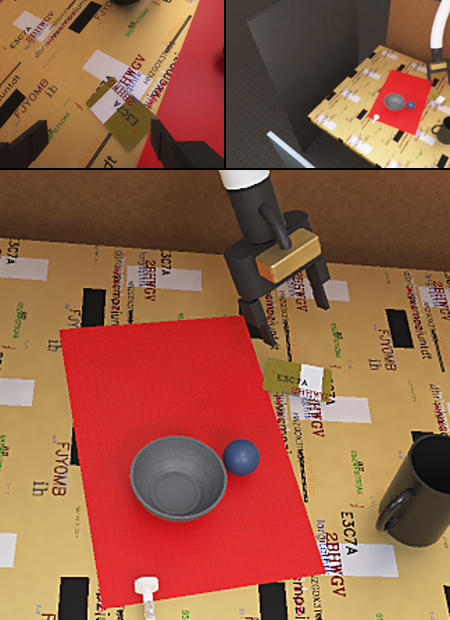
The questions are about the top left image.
gripper pushed 14 cm where it points... still short of the card? Write 1 for yes and 0 for no. 0
Is the card found on the right side of the jaws from the camera's view? Write 1 for yes and 0 for no. 1
